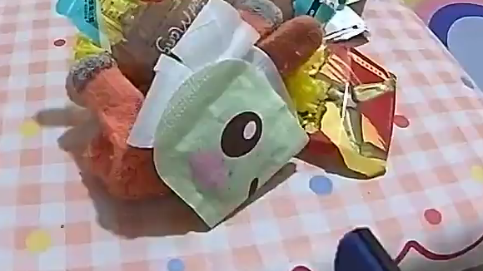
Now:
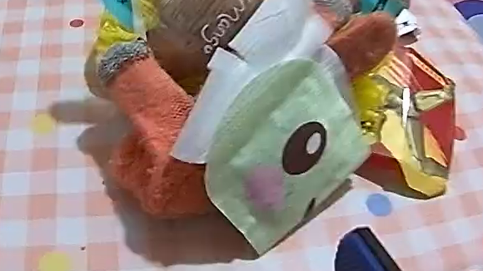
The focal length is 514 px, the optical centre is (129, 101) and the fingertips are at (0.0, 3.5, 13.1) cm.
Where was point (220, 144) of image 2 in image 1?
[164, 132]
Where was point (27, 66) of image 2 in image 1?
[17, 80]
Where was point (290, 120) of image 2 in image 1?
[225, 111]
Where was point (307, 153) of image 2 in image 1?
[244, 138]
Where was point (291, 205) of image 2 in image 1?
[234, 184]
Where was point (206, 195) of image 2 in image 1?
[158, 176]
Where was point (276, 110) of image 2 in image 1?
[212, 103]
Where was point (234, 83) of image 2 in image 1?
[173, 82]
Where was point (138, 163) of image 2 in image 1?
[105, 154]
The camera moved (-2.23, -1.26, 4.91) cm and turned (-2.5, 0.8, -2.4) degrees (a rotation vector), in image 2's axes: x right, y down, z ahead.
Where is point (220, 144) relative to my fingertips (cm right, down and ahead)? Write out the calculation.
In image 1: (164, 132)
Lens distortion: small
Corrected for the turn = (164, 132) rotated by (2.5, -0.8, 2.4) degrees = (156, 111)
Shift in x = 156 - 220 = -64 px
Pixels from centre = 156 - 129 = 27 px
Depth = (focal length * move right - pixels from centre * move ahead) / shift = (514 * (-2.23) - 27 * 4.91) / (-64) = (-1146.22 - 132.57) / (-64) = -1278.79 / (-64) = 20.0 cm
Right of the camera = (x - centre x) * depth / focal length = (220 - 129) * 20.0 / 514 = 3.5 cm
Down from the camera = (y - centre y) * depth / focal length = (144 - 101) * 20.0 / 514 = 1.7 cm
Offset = (right, down, depth) - fingertips = (3.5, 1.7, 20.0) - (0.0, 3.5, 13.1) = (3.5, -1.8, 6.9) cm
Between the fingers? no
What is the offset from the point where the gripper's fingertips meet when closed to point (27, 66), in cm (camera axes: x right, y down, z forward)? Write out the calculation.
In image 1: (17, 80)
Lens distortion: too large to triangulate
Depth ~ 32.3 cm
Right of the camera = (x - centre x) * depth / focal length = (27 - 129) * 32.3 / 514 = -6.4 cm
Down from the camera = (y - centre y) * depth / focal length = (66 - 101) * 32.3 / 514 = -2.2 cm
Offset = (right, down, depth) - fingertips = (-6.4, -2.2, 32.3) - (0.0, 3.5, 13.1) = (-6.4, -5.7, 19.2) cm
Between the fingers? no
